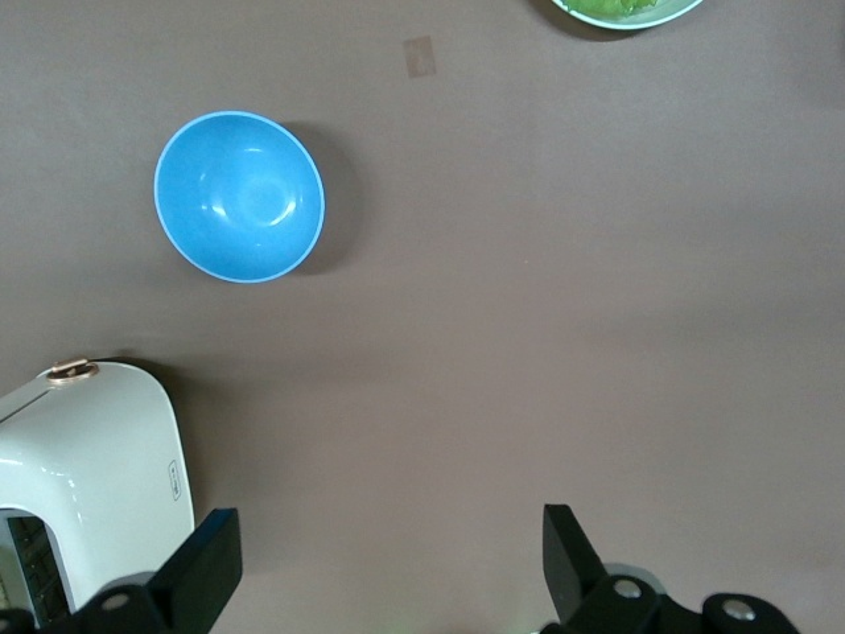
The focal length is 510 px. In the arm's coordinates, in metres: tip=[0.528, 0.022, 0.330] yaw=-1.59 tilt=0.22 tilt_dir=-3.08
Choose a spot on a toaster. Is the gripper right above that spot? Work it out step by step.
Toaster: at (95, 492)
Where the gripper would land: (408, 279)
Offset right in the picture: about -0.243 m
Offset up in the picture: about -0.129 m
Picture right, in the arm's axes = (cos(yaw), sin(yaw)) = (cos(-1.59), sin(-1.59)) = (-0.019, -1.000)
Picture up, in the arm's axes = (-sin(yaw), cos(yaw)) = (1.000, -0.019)
Move = offset right * picture right + offset up * picture up = -0.243 * (-0.019, -1.000) + (-0.129) * (1.000, -0.019) = (-0.124, 0.245) m
Target = tip + move = (0.528, 0.022) + (-0.124, 0.245) = (0.404, 0.267) m
Distance to move = sqrt((-0.124)^2 + 0.245^2) = 0.275 m
Lined up (within 0.02 m)? 0.275 >= 0.02, so no
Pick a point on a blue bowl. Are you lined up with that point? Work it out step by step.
Blue bowl: at (239, 185)
Where the gripper would land: (408, 279)
Offset right in the picture: about -0.145 m
Offset up in the picture: about 0.090 m
Picture right, in the arm's axes = (cos(yaw), sin(yaw)) = (cos(-1.59), sin(-1.59)) = (-0.019, -1.000)
Picture up, in the arm's axes = (-sin(yaw), cos(yaw)) = (1.000, -0.019)
Move = offset right * picture right + offset up * picture up = -0.145 * (-0.019, -1.000) + 0.090 * (1.000, -0.019) = (0.093, 0.143) m
Target = tip + move = (0.528, 0.022) + (0.093, 0.143) = (0.621, 0.165) m
Distance to move = sqrt(0.093^2 + 0.143^2) = 0.171 m
Lined up (within 0.02 m)? 0.171 >= 0.02, so no
